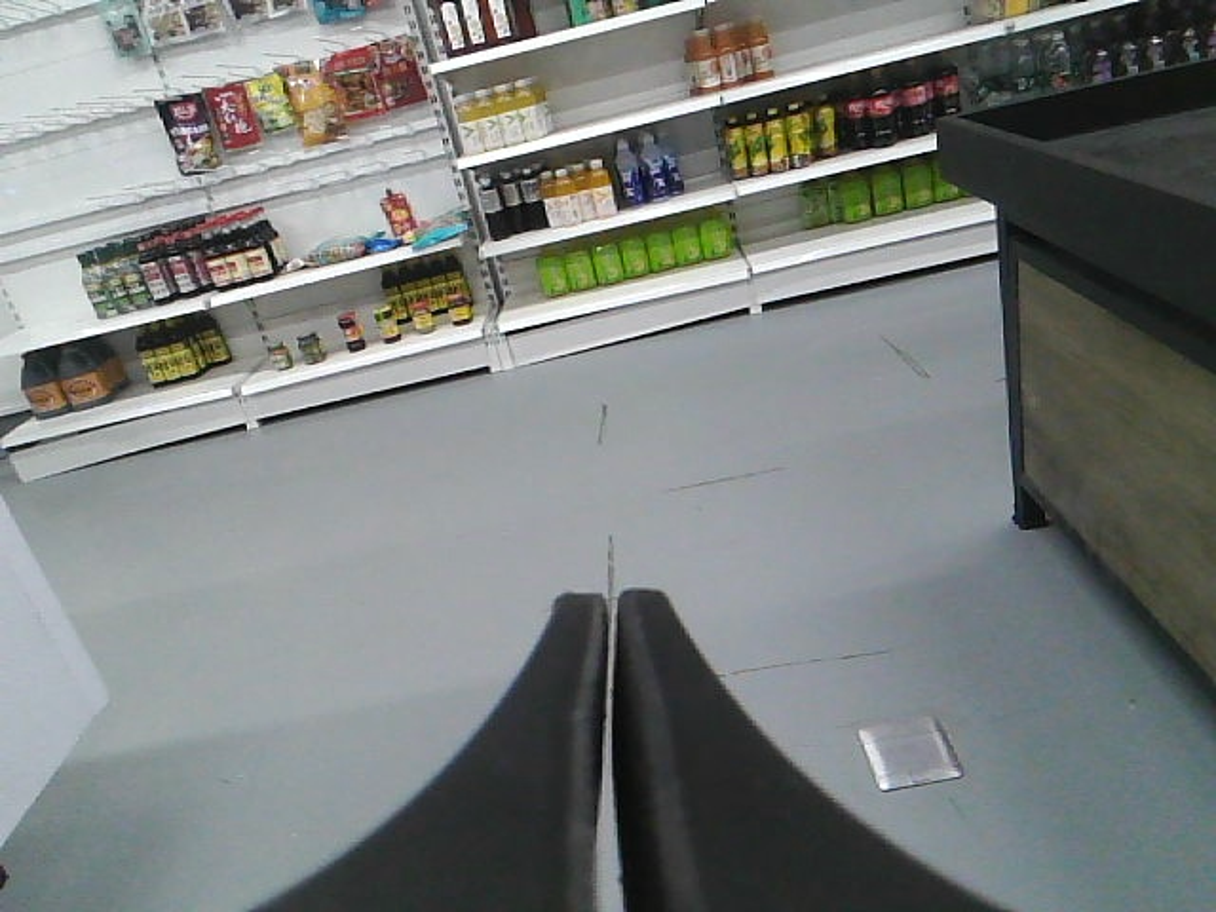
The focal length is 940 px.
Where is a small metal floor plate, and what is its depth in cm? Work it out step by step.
Position in the image: (909, 751)
Edges: (870, 760), (950, 744)
Apparent size = sqrt((950 - 870)^2 + (760 - 744)^2) = 82 px
Real size ≈ 11.4 cm
Distance from the camera = focal length * real size / apparent size = 940 * 11.4 / 82 = 130.7 cm
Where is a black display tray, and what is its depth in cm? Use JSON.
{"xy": [1099, 170], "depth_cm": 104.3}
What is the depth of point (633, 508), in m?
2.163
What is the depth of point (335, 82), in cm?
329.4
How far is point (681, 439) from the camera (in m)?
2.443
